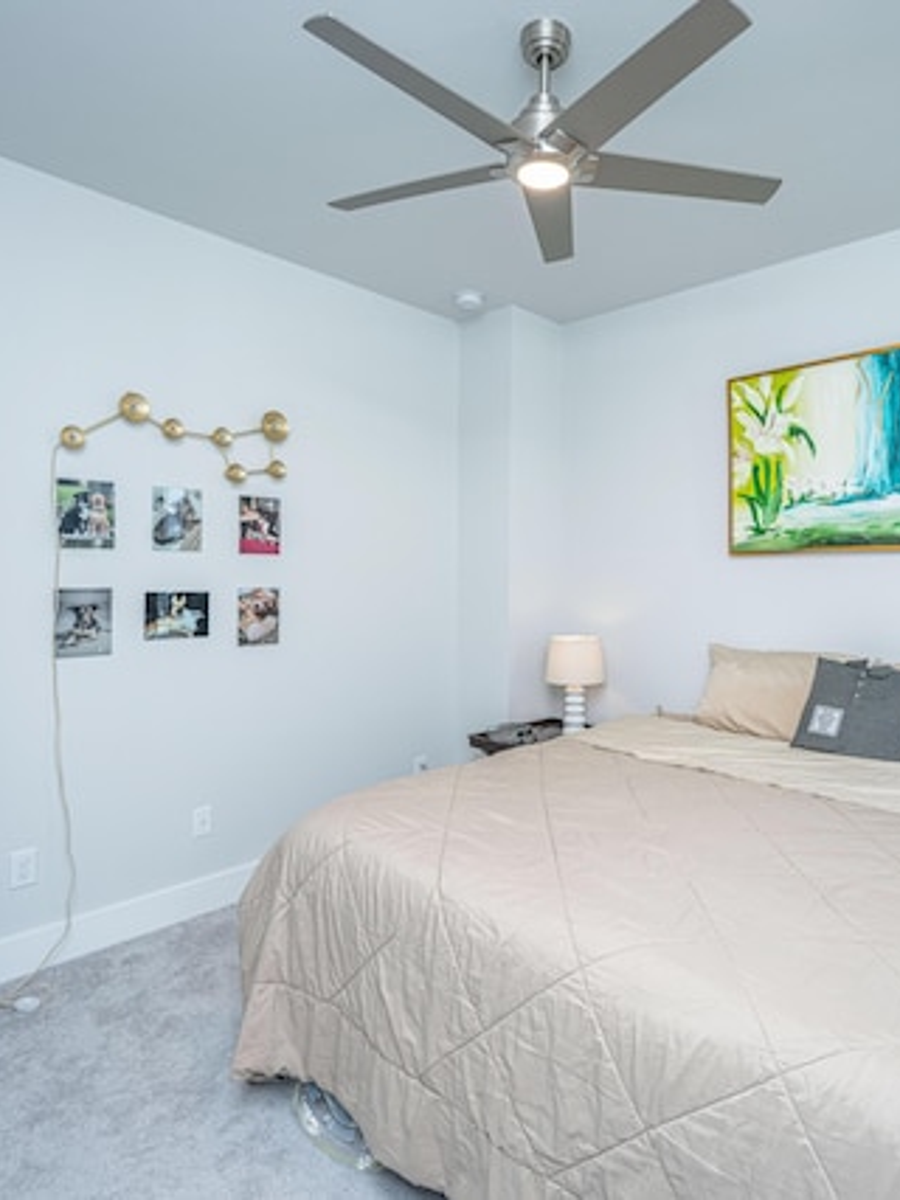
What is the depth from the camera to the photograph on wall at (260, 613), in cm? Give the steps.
Edge pixels: (258, 587), (258, 645)
Physical span across the view ~ 24.1 cm
Span in pixels = 645 - 587 = 58 px
Focal length ~ 730 px
Distance = focal length * physical span / span in pixels = 730 * 24.1 / 58 = 303.3 cm
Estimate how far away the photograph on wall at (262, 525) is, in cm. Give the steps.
Edge pixels: (260, 495), (260, 555)
Physical span across the view ~ 24.7 cm
Span in pixels = 555 - 495 = 60 px
Distance = focal length * physical span / span in pixels = 730 * 24.7 / 60 = 300.5 cm
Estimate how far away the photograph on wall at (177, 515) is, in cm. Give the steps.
Edge pixels: (176, 487), (176, 551)
Physical span across the view ~ 24.1 cm
Span in pixels = 551 - 487 = 64 px
Distance = focal length * physical span / span in pixels = 730 * 24.1 / 64 = 274.9 cm
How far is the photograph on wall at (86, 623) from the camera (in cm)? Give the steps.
Edge pixels: (84, 587), (83, 657)
Physical span across the view ~ 24.0 cm
Span in pixels = sqrt((84 - 83)**2 + (657 - 587)**2) = 70 px
Distance = focal length * physical span / span in pixels = 730 * 24.0 / 70 = 250.3 cm
